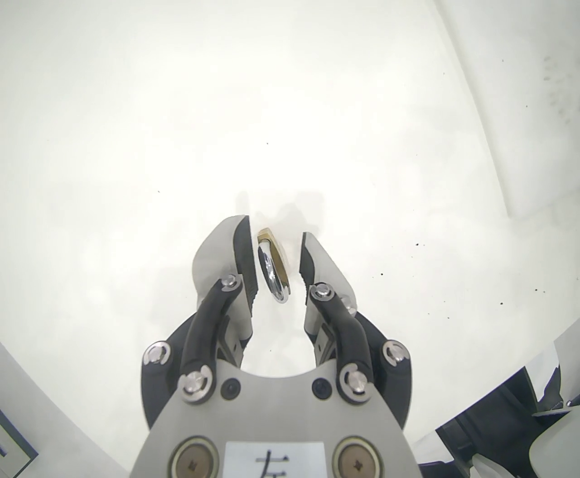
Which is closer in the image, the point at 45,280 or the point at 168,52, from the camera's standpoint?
the point at 168,52

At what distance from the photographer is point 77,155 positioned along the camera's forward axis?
16.3 cm

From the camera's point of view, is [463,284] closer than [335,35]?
No

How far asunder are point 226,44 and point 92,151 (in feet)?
0.44

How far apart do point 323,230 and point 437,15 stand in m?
0.19

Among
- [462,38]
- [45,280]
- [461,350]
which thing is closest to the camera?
[462,38]

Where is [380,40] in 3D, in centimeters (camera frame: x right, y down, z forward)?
(7.4, -15.1, 15.4)

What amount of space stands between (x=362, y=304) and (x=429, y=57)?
207 millimetres

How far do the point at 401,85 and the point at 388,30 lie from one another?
0.04m

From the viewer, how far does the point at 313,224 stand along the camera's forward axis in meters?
0.18

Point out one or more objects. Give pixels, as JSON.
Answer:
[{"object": "small brass padlock", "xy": [272, 266]}]

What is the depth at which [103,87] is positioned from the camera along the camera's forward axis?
155mm

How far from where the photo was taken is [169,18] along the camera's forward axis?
14.8 centimetres

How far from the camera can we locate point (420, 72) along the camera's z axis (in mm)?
158

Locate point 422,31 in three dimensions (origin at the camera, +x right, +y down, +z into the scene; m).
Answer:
(0.108, -0.161, 0.152)

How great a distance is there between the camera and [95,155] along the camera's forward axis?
0.16 m

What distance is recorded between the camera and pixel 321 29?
152 mm

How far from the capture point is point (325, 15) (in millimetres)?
150
